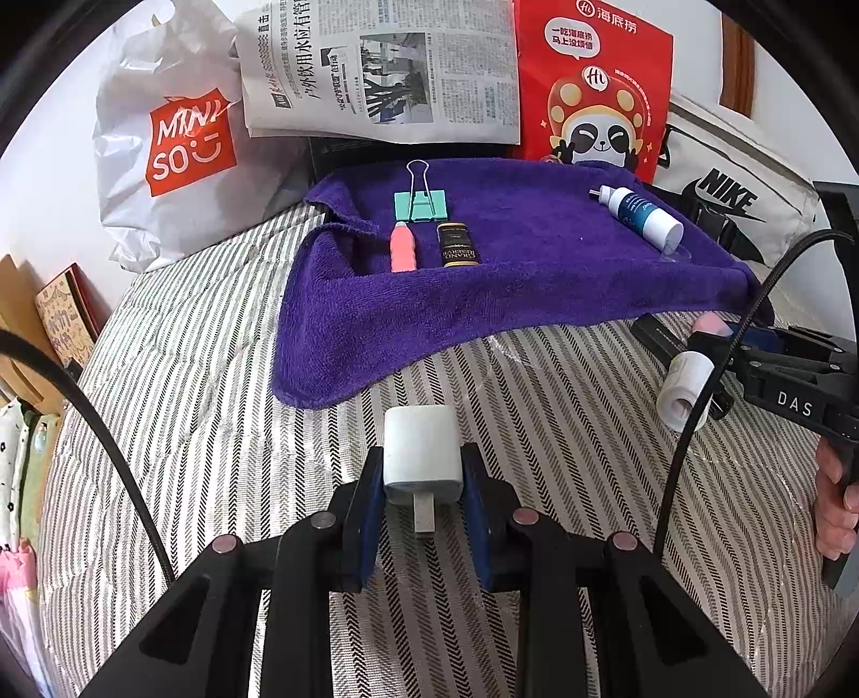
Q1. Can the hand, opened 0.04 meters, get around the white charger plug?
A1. yep

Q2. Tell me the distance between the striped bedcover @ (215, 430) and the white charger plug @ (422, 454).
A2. 0.107 meters or so.

